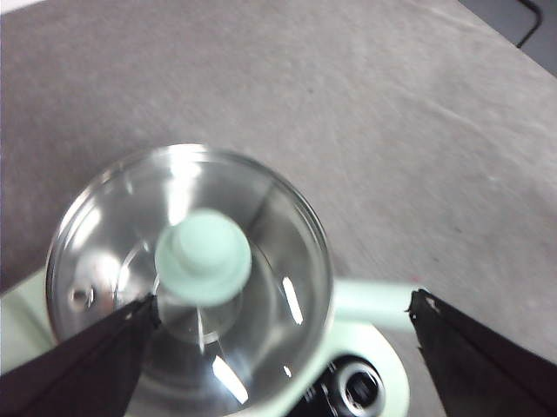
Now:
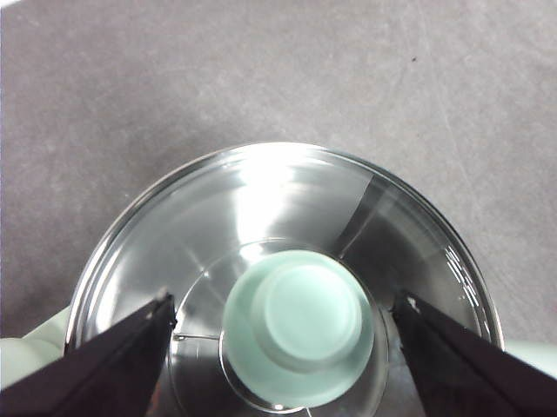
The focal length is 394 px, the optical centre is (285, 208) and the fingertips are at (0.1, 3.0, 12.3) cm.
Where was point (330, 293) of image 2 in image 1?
[219, 230]
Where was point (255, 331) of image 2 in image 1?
[175, 254]
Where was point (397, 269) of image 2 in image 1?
[279, 238]
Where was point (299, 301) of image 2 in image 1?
[201, 233]
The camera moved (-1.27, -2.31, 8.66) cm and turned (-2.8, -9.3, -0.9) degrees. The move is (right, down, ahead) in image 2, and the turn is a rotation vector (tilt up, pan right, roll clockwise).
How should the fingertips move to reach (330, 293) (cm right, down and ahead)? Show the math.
In image 1: (219, 230)
Lens distortion: small
Corrected for the turn = (219, 230) rotated by (2.8, 9.3, 0.9) degrees = (283, 210)
Parallax in y = 210 - 293 = -83 px
Pixels from centre = 210 - 208 = 2 px
Depth = (focal length * move down - pixels from centre * move ahead) / parallax = (394 * (-2.31) - 2 * 8.66) / (-83) = (-910.14 - 17.32) / (-83) = -927.46 / (-83) = 11.2 cm
Right of the camera = (x - centre x) * depth / focal length = (330 - 285) * 11.2 / 394 = 1.3 cm
Down from the camera = (y - centre y) * depth / focal length = (293 - 208) * 11.2 / 394 = 2.4 cm
From the fingertips = (right, down, depth) - fingertips = (1.3, 2.4, 11.2) - (0.1, 3.0, 12.3) = (1.2, -0.6, -1.1) cm
If I closed now, would that point be between the fingertips? yes
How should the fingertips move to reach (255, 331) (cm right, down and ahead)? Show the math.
In image 1: (175, 254)
Lens distortion: small
Corrected for the turn = (175, 254) rotated by (2.8, 9.3, 0.9) degrees = (241, 232)
Parallax in y = 232 - 331 = -99 px
Pixels from centre = 232 - 208 = 24 px
Depth = (focal length * move down - pixels from centre * move ahead) / parallax = (394 * (-2.31) - 24 * 8.66) / (-99) = (-910.14 - 207.84) / (-99) = -1117.98 / (-99) = 11.3 cm
Right of the camera = (x - centre x) * depth / focal length = (255 - 285) * 11.3 / 394 = -0.9 cm
Down from the camera = (y - centre y) * depth / focal length = (331 - 208) * 11.3 / 394 = 3.5 cm
From the fingertips = (right, down, depth) - fingertips = (-0.9, 3.5, 11.3) - (0.1, 3.0, 12.3) = (-1.0, 0.5, -1.0) cm
If I closed now, would that point be between the fingertips? yes
